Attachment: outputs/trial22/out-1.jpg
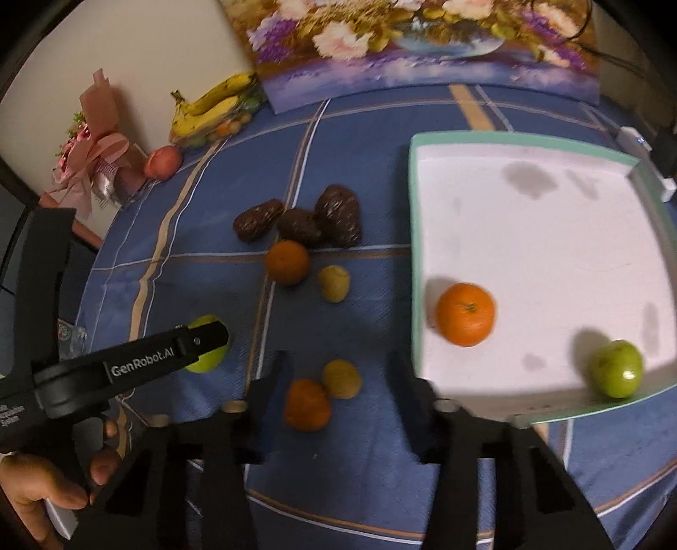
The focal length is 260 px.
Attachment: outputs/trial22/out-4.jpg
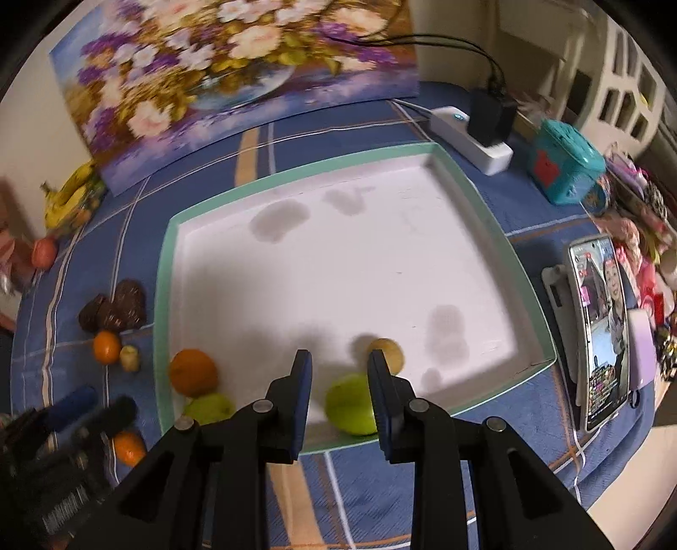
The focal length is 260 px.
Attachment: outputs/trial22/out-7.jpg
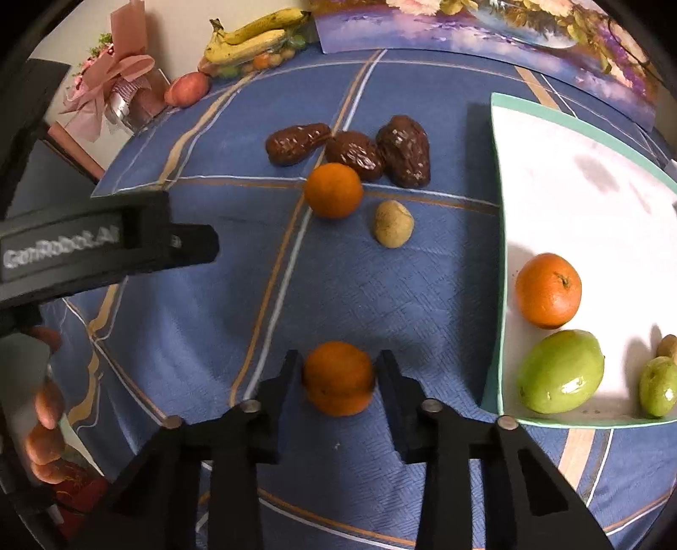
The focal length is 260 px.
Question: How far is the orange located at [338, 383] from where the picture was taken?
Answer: 11 cm

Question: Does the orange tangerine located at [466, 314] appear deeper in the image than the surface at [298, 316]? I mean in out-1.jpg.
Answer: no

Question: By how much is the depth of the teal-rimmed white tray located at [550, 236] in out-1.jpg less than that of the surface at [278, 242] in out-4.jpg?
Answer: 7 cm

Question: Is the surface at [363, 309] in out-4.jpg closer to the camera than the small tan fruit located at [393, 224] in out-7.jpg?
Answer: no

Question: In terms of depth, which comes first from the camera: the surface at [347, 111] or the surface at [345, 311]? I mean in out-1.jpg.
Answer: the surface at [345, 311]

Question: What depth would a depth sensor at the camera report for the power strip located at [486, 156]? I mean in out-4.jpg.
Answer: 23 cm

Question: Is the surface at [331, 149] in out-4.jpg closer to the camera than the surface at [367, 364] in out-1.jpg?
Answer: no

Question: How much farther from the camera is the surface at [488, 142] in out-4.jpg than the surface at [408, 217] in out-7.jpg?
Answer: 8 cm

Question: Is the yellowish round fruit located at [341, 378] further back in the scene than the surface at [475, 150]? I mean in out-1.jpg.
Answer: no

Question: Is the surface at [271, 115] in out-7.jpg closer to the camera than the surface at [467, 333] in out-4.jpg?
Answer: no

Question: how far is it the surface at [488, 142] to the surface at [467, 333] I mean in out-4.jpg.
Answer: 22 cm

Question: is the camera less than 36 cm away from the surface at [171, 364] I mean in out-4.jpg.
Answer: yes

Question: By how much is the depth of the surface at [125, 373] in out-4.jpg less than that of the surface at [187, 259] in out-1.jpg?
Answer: 9 cm

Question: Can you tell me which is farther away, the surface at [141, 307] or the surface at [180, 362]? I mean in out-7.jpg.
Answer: the surface at [141, 307]

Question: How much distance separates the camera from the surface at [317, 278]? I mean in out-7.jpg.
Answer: 15 cm

